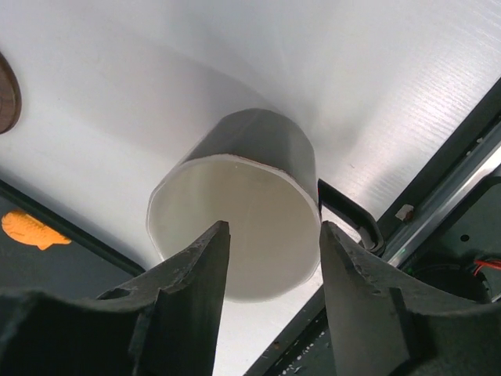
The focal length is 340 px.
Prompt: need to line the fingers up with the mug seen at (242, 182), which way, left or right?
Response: left

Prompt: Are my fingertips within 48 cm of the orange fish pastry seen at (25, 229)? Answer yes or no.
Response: yes

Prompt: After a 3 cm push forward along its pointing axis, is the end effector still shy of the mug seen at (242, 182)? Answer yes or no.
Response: yes

